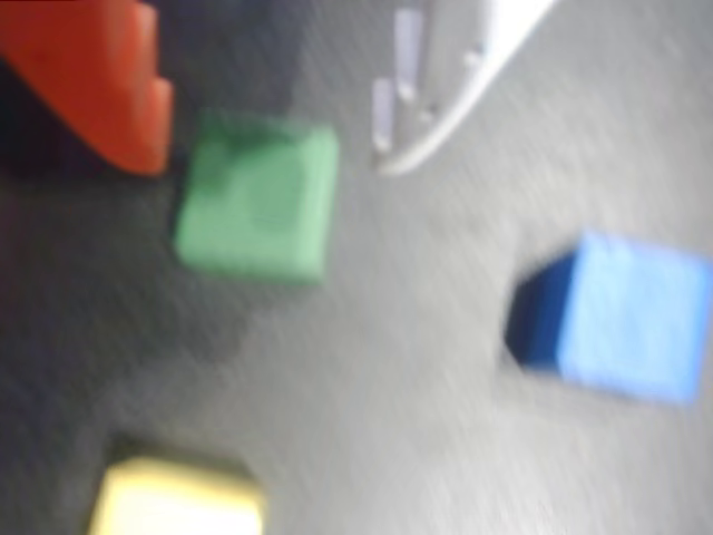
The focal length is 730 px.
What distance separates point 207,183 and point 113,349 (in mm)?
33

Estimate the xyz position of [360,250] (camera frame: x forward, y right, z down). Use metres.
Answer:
(0.132, -0.004, -0.003)

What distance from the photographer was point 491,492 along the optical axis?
4.97 inches

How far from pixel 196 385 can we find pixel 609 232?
8.1cm

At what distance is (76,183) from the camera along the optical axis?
0.421 feet

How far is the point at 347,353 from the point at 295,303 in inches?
0.50

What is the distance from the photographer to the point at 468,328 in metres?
0.132

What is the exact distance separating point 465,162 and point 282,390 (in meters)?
0.054

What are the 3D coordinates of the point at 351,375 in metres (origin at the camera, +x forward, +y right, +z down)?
(0.128, -0.005, 0.019)

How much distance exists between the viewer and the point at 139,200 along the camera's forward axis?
12.9cm

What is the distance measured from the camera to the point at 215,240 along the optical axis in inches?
4.68

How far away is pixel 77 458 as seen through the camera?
4.68 inches

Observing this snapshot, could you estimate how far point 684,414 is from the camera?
133mm

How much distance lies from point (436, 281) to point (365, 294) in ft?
0.043

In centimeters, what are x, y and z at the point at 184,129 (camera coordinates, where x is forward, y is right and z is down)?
(13.1, -3.6, -2.5)

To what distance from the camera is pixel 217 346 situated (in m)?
0.126

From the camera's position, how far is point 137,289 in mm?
126
